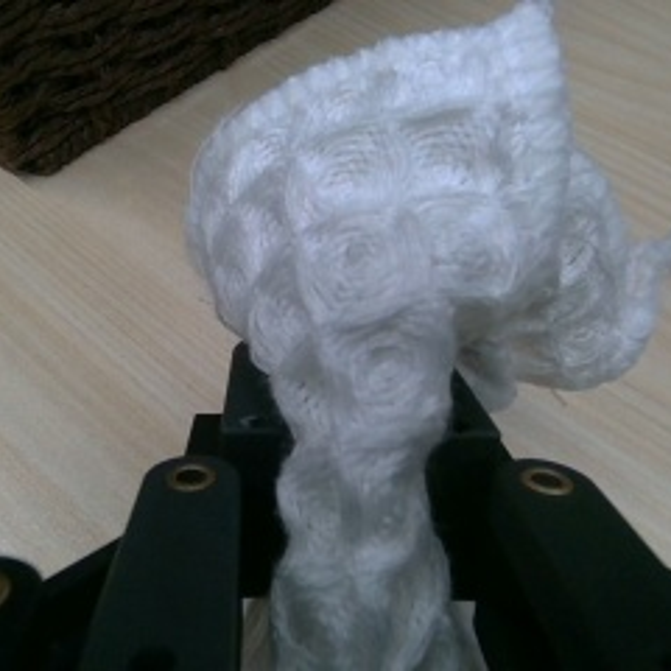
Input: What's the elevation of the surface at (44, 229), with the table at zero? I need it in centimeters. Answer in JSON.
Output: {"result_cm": 0.0}
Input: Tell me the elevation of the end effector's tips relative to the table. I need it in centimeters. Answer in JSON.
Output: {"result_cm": 4.5}
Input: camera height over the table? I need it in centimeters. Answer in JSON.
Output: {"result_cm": 14.5}
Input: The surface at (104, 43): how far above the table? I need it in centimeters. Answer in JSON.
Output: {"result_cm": 3.3}
